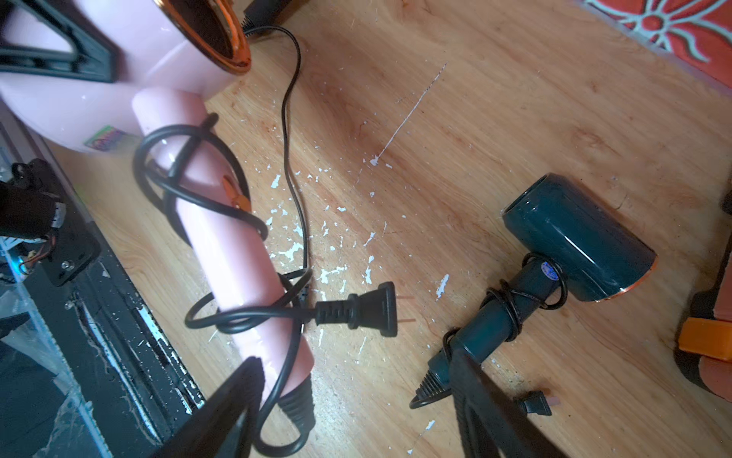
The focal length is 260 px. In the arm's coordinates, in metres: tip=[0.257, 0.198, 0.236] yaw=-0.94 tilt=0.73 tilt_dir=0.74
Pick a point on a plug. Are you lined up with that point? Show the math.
Plug: pixel (368, 309)
Where the gripper would land if lowered straight down: (377, 319)
Gap right in the picture: about 0.001 m
Gap up in the picture: about 0.018 m
Picture right, in the arm's axes = (cos(yaw), sin(yaw)) = (cos(-0.94), sin(-0.94)) = (0.590, -0.808)
Picture up, in the arm's axes = (-sin(yaw), cos(yaw)) = (0.808, 0.590)
Move = gap right * picture right + gap up * picture up = 0.001 * (0.590, -0.808) + 0.018 * (0.808, 0.590) = (0.015, 0.010) m
Target = tip + move = (0.257, 0.198) + (0.015, 0.010) = (0.272, 0.208) m
Distance to move = sqrt(0.015^2 + 0.010^2) = 0.018 m
Lined up (within 0.02 m)? 0.018 < 0.02, so yes
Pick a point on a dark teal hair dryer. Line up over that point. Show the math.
Dark teal hair dryer: pixel (574, 245)
Where the gripper would land if lowered straight down: (377, 319)
Gap right in the picture: about 0.191 m
Gap up in the picture: about 0.070 m
Picture right, in the arm's axes = (cos(yaw), sin(yaw)) = (cos(-0.94), sin(-0.94)) = (0.590, -0.808)
Picture up, in the arm's axes = (-sin(yaw), cos(yaw)) = (0.808, 0.590)
Move = gap right * picture right + gap up * picture up = 0.191 * (0.590, -0.808) + 0.070 * (0.808, 0.590) = (0.169, -0.113) m
Target = tip + move = (0.257, 0.198) + (0.169, -0.113) = (0.426, 0.085) m
Distance to move = sqrt(0.169^2 + (-0.113)^2) = 0.203 m
Already lined up (within 0.02 m)? 0.203 >= 0.02, so no
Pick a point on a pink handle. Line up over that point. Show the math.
Pink handle: pixel (226, 245)
Where the gripper would land if lowered straight down: (377, 319)
Gap right in the picture: about -0.070 m
Gap up in the picture: about 0.048 m
Picture right, in the arm's axes = (cos(yaw), sin(yaw)) = (cos(-0.94), sin(-0.94)) = (0.590, -0.808)
Picture up, in the arm's axes = (-sin(yaw), cos(yaw)) = (0.808, 0.590)
Move = gap right * picture right + gap up * picture up = -0.070 * (0.590, -0.808) + 0.048 * (0.808, 0.590) = (-0.003, 0.085) m
Target = tip + move = (0.257, 0.198) + (-0.003, 0.085) = (0.254, 0.283) m
Distance to move = sqrt((-0.003)^2 + 0.085^2) = 0.085 m
Already lined up (within 0.02 m)? 0.085 >= 0.02, so no
